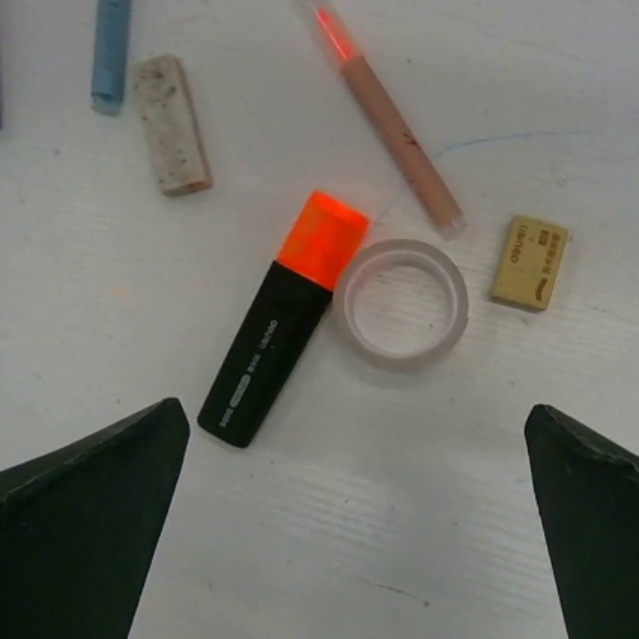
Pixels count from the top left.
**Question:** Still short of the tan block after the jaws advance 0.047 m straight ahead? Yes or no?
**Answer:** Yes

**Question:** Still short of the pink pen after the jaws advance 0.2 m straight ahead? Yes or no?
**Answer:** No

**Question:** Still short of the orange-capped highlighter after the jaws advance 0.1 m straight ahead? Yes or no?
**Answer:** No

**Question:** left or right of the jaws: the tan block
**Answer:** right

**Question:** Determine whether the gripper is lined up with the orange-capped highlighter to a tolerance of 0.022 m. Yes or no?
**Answer:** No

